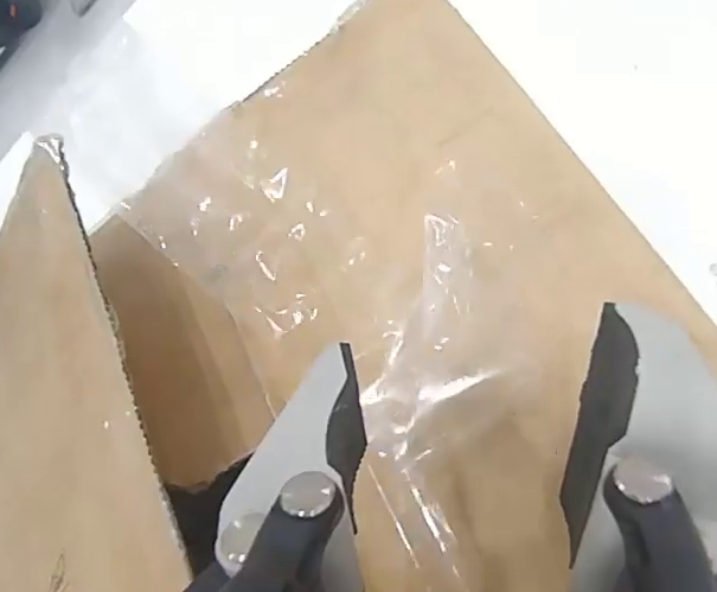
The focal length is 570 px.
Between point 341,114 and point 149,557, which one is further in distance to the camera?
point 341,114

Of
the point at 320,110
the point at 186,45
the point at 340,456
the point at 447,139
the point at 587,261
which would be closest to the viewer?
the point at 340,456

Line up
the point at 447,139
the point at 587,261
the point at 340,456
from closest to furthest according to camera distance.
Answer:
the point at 340,456 → the point at 587,261 → the point at 447,139

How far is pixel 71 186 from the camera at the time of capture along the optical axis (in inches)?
8.73

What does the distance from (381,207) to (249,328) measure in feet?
0.183

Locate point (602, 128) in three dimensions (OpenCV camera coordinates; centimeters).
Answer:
(14.2, -10.1, 32.9)

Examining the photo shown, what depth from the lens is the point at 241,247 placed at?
0.651 ft

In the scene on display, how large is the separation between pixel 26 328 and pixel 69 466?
56 mm

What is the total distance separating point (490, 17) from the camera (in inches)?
15.77

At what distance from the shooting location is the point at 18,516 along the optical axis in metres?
0.195

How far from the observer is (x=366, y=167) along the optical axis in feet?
0.603

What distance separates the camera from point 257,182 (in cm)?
20.3

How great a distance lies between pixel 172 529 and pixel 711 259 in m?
0.272

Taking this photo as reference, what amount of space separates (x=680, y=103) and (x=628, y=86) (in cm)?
3.5

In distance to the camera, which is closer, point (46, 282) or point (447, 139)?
point (447, 139)

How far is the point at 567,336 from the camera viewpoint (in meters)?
0.135

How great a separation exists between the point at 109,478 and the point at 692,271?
0.272 metres

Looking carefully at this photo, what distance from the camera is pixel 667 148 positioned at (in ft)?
0.997

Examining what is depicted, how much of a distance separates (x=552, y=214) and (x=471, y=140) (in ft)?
0.119

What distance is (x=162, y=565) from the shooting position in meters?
0.141

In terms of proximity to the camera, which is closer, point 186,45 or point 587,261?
point 587,261

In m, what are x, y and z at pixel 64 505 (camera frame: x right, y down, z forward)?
(-0.085, 0.062, 0.177)

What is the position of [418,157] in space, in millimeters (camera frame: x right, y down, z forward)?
(17, -41, 175)
